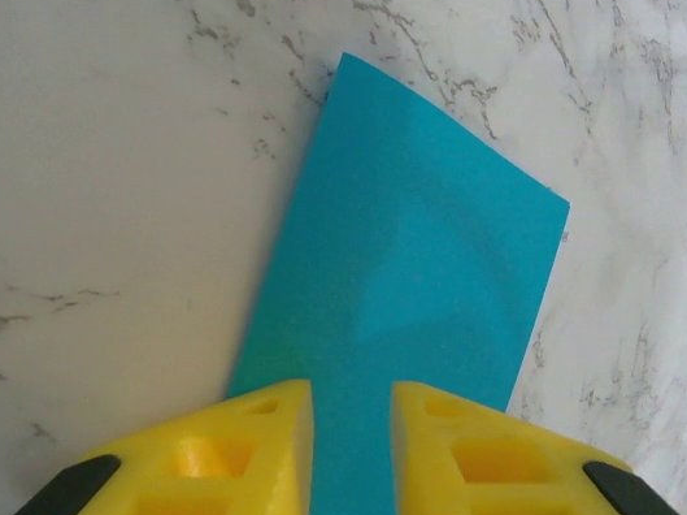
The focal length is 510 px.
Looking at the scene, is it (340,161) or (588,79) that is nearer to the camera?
(340,161)

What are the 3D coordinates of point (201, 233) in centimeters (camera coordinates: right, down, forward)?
(-2.0, -0.3, 7.3)

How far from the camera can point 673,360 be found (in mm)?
280

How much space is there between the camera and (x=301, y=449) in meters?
0.083

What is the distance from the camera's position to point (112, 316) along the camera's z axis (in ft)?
0.220

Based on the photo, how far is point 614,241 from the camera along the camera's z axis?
0.586ft

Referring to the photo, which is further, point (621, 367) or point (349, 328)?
point (621, 367)

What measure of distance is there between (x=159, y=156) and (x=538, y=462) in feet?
0.206

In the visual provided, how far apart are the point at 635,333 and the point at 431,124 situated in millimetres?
176

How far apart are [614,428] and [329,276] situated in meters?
0.207

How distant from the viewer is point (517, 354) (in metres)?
0.144

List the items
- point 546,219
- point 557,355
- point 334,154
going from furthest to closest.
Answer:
1. point 557,355
2. point 546,219
3. point 334,154

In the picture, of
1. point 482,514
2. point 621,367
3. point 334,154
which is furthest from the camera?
point 621,367

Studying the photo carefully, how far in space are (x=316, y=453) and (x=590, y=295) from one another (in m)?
0.121

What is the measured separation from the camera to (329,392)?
97 mm

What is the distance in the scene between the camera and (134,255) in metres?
0.067

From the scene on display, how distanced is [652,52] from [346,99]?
134 mm

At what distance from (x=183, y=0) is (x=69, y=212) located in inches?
1.18

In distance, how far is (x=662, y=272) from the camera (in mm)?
227

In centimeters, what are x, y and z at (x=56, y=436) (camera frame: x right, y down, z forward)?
(-3.7, 2.3, 6.6)

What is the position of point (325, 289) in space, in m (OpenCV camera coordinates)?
(-0.003, 0.006, 0.090)

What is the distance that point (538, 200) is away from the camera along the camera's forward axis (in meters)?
0.131

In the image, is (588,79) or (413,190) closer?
(413,190)
